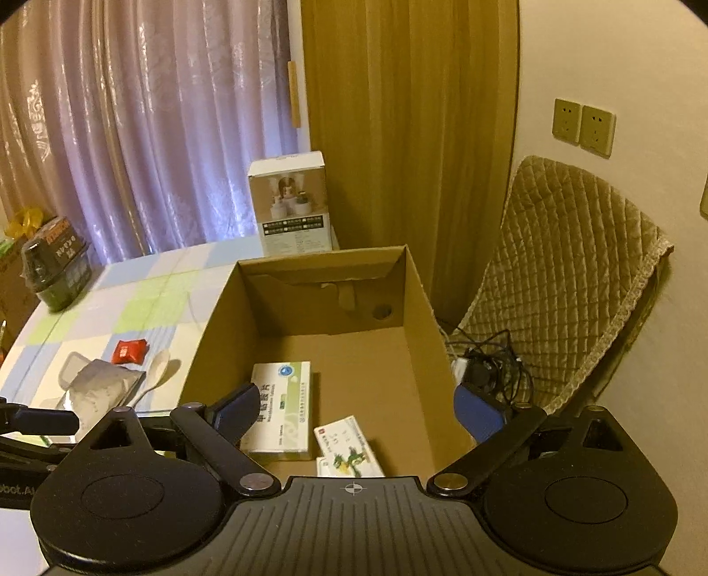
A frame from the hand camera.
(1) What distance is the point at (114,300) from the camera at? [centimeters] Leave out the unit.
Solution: 57.3
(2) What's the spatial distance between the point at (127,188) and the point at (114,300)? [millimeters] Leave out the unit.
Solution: 1044
